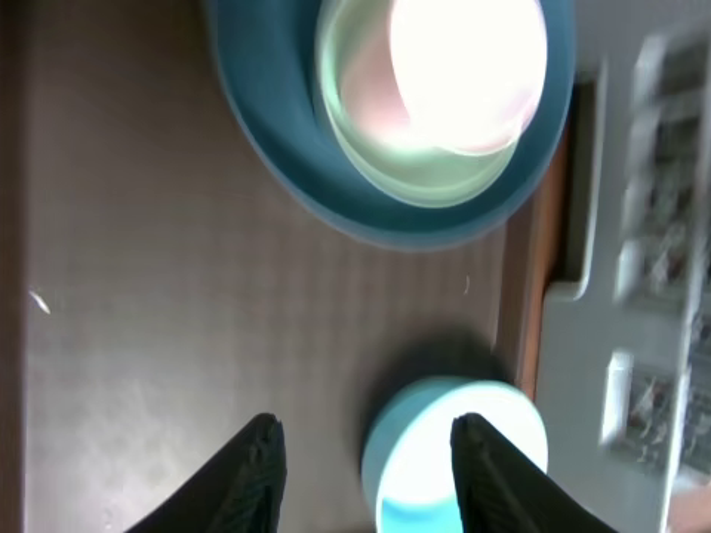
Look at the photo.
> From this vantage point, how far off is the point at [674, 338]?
26.3 cm.
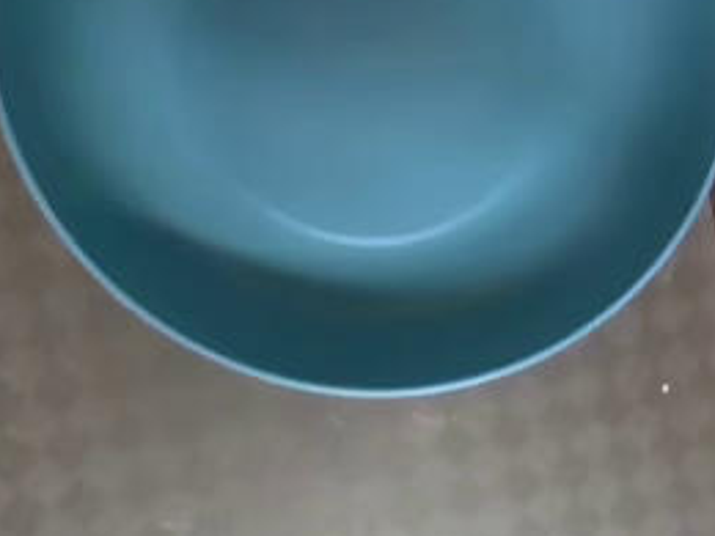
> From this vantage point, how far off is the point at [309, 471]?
28.1 cm.
